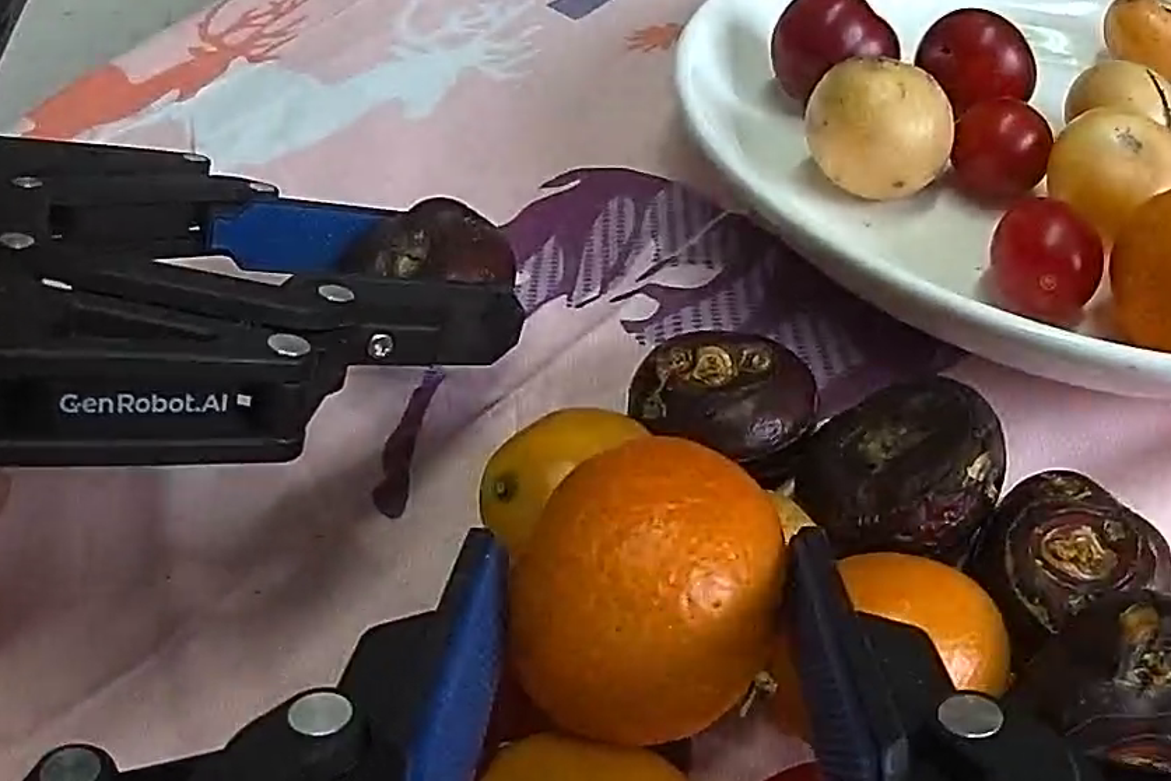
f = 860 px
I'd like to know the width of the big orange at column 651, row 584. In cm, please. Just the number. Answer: 3.7
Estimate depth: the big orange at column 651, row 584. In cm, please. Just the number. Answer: 10.6
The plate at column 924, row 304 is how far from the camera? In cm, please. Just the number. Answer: 17.1
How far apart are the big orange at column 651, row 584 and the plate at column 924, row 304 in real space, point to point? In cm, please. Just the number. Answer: 9.4
